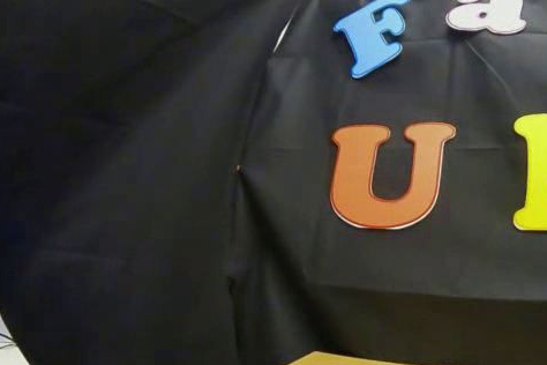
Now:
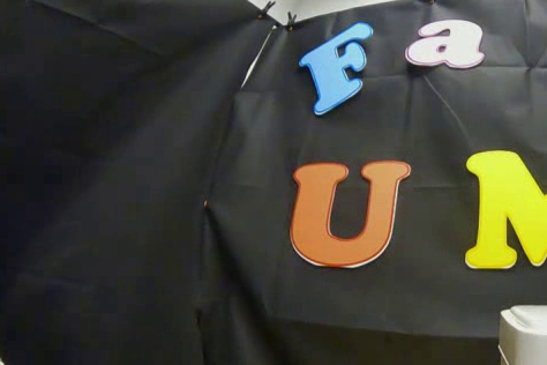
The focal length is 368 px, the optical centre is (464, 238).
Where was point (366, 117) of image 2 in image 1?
[407, 79]
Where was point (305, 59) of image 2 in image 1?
[339, 25]
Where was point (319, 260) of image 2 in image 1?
[361, 222]
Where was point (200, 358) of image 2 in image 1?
[232, 330]
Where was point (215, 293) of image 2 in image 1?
[249, 261]
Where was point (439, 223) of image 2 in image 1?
[486, 184]
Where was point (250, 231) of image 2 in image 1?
[288, 195]
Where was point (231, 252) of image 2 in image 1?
[267, 217]
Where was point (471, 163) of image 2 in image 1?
[518, 125]
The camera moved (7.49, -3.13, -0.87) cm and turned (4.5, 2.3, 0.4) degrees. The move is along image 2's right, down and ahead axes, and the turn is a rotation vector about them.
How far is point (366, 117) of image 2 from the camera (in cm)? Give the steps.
Match in image 1: (407, 79)
Lens distortion: too large to triangulate
Depth ≈ 89.8 cm
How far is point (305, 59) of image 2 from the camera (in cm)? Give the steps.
Match in image 1: (339, 25)
Lens distortion: too large to triangulate
Depth ≈ 93.1 cm
